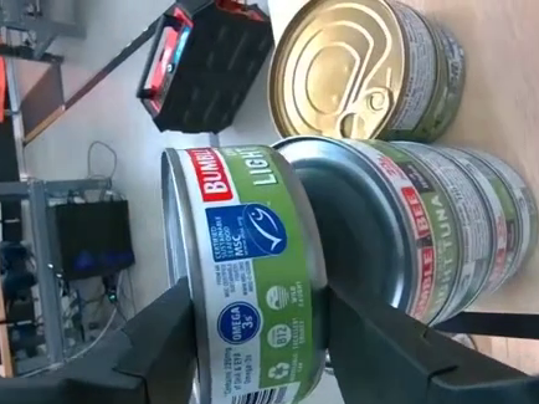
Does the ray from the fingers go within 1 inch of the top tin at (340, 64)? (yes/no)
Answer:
No.
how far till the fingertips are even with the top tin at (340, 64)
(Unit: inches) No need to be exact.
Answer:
5 inches.
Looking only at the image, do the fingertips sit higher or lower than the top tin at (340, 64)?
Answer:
Lower.
